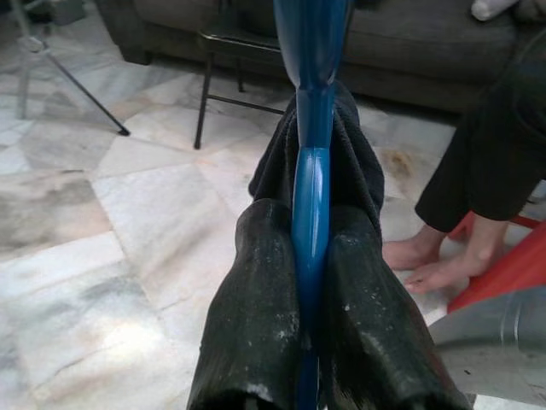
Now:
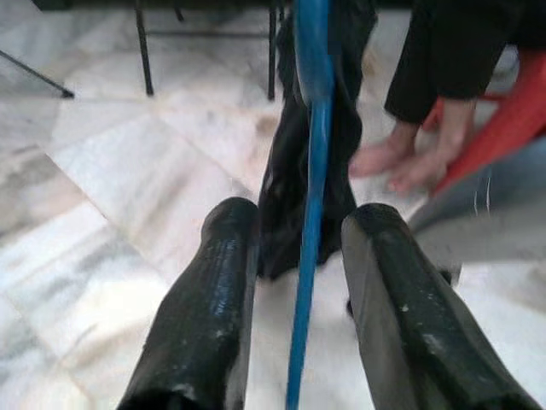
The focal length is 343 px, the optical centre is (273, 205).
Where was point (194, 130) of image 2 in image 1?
[229, 189]
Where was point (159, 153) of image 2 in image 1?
[190, 202]
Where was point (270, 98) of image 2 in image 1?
hidden
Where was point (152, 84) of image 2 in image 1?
[201, 140]
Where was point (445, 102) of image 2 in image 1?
[476, 217]
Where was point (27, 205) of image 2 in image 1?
[56, 222]
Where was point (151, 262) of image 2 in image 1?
[154, 307]
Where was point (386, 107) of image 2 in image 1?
[416, 208]
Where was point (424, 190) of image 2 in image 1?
[443, 298]
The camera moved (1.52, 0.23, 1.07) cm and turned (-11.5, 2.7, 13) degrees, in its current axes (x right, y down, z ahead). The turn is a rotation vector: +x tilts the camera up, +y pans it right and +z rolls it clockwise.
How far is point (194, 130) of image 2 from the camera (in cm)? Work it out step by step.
Match in image 1: (229, 189)
Lens distortion: small
Corrected for the turn = (229, 189) rotated by (11.5, -2.7, -13) degrees = (201, 131)
Disparity in x = 201 - 194 = 7 px, too small to triangulate
Estimated depth: about 102.7 cm
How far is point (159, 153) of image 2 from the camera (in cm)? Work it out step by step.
Match in image 1: (190, 202)
Lens distortion: small
Corrected for the turn = (190, 202) rotated by (11.5, -2.7, -13) degrees = (165, 154)
Disparity in x = 165 - 159 = 6 px, too small to triangulate
Estimated depth: about 98.5 cm
